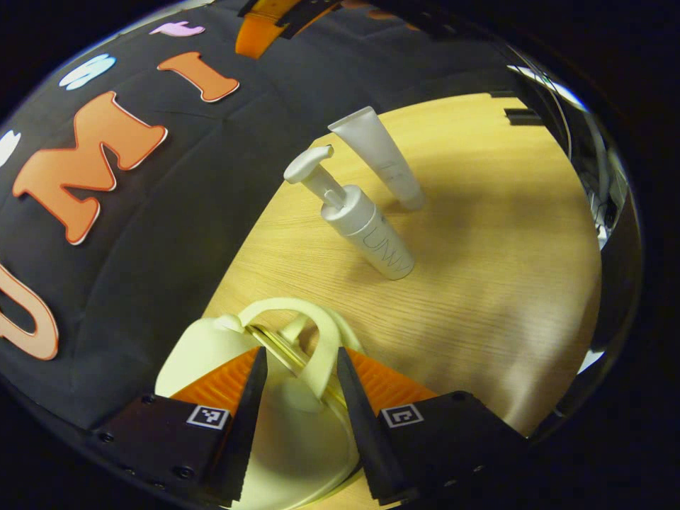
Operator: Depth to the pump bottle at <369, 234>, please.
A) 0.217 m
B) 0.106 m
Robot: A
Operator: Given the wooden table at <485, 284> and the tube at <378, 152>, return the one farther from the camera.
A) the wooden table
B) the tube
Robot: B
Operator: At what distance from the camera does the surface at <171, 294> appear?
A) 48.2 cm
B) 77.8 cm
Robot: A
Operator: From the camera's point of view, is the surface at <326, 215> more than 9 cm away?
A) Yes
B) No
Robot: A
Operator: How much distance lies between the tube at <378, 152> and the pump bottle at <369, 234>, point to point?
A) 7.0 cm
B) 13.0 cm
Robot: B
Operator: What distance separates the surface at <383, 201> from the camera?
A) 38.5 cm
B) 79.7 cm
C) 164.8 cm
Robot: A
